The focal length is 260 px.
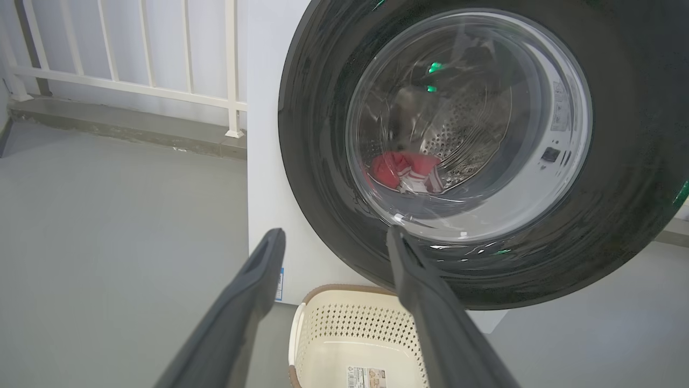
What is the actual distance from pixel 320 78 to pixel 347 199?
0.615ft

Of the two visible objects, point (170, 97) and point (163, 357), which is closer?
point (163, 357)

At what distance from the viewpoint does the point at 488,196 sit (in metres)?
0.46

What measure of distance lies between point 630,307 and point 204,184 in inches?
58.09

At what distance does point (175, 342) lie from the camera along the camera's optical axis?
492 millimetres

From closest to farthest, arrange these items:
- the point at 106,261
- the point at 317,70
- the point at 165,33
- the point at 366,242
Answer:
1. the point at 317,70
2. the point at 366,242
3. the point at 106,261
4. the point at 165,33

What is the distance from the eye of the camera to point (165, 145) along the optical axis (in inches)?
43.29

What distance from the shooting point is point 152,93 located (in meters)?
1.04

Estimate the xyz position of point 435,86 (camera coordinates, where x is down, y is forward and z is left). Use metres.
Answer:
(-0.160, 0.417, -0.146)

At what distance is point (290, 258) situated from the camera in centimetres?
52.0

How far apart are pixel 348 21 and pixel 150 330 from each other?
0.64 m

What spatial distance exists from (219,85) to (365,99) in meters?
0.87

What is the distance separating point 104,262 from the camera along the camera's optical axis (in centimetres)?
61.5

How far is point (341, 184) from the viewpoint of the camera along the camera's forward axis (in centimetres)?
42.2

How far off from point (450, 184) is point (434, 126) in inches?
4.42

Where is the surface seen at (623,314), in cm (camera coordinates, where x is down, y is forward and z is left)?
(39.1, 74.9, -85.7)

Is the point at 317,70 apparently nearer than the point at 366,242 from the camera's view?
Yes

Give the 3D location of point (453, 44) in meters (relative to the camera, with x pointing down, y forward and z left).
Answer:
(-0.197, 0.357, -0.152)

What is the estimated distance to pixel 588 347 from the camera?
2.068 feet

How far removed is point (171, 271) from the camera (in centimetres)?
62.8

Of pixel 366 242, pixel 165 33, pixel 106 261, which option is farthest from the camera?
pixel 165 33

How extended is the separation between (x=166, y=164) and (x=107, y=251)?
17.68 inches

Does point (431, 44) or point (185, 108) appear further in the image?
point (185, 108)
